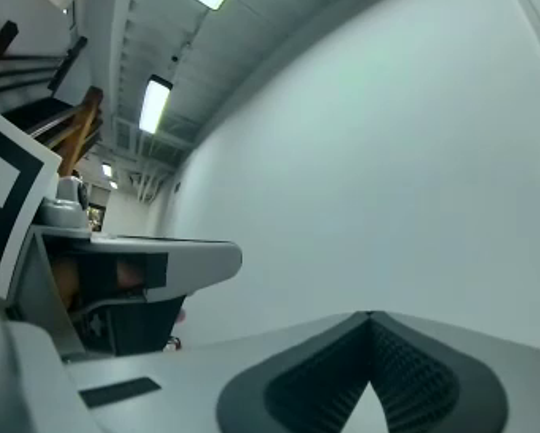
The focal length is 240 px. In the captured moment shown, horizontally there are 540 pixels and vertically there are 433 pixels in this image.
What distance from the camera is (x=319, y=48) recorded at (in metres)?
0.977

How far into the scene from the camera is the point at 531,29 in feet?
0.643

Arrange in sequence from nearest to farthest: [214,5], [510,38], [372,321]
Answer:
[372,321] < [510,38] < [214,5]

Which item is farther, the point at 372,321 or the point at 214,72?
the point at 214,72

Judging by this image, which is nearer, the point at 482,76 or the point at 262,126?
the point at 482,76

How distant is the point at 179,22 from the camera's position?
1.570 m

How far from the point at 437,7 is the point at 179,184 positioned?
10.542 feet

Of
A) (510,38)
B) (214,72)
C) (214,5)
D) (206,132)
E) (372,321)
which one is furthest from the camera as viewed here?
(206,132)

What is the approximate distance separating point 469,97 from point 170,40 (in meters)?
2.280

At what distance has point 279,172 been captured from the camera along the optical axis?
36.75 inches

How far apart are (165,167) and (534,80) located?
4749 millimetres

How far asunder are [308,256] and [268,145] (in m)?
0.628

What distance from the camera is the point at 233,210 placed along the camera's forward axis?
1262 millimetres

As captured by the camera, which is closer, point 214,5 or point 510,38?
point 510,38

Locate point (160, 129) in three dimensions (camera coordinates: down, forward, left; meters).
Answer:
(-1.104, 3.221, 1.522)

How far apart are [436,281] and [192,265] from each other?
391mm

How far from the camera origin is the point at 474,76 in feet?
1.042

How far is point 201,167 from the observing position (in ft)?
7.496

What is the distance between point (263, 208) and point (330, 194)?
0.380 metres

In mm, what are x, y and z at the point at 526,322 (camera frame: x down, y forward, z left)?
(172, 197, -337)

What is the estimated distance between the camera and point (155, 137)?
332.0 centimetres

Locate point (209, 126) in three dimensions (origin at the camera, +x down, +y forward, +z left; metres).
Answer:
(-0.978, 2.695, 0.711)

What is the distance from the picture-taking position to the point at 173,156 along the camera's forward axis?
4210 mm
